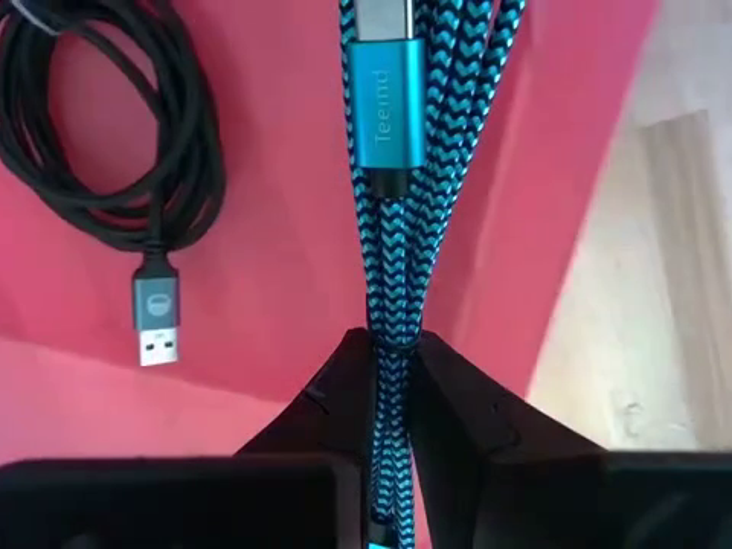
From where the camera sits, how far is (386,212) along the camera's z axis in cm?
7.4

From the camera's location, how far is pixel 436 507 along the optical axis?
0.078 meters

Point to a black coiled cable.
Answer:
[95,122]

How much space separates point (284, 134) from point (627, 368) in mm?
142

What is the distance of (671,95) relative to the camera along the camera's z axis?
0.144m

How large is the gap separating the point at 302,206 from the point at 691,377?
14.5cm

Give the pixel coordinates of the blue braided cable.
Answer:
(392, 183)

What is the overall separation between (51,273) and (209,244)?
0.240 feet

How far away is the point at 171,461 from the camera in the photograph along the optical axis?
0.037 meters

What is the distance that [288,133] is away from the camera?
16.3 cm

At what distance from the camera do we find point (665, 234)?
15.7cm

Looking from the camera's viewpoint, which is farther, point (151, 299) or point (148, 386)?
point (148, 386)

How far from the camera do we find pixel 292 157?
0.166 meters

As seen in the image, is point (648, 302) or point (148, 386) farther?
point (148, 386)

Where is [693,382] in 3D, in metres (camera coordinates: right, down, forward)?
(0.112, 0.037, 0.172)

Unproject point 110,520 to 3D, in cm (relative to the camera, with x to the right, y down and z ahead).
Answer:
(-1.9, 1.8, 3.5)

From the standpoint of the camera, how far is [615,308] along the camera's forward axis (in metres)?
0.167

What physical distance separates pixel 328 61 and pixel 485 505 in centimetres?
13.7

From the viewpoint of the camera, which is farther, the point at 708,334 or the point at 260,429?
the point at 260,429
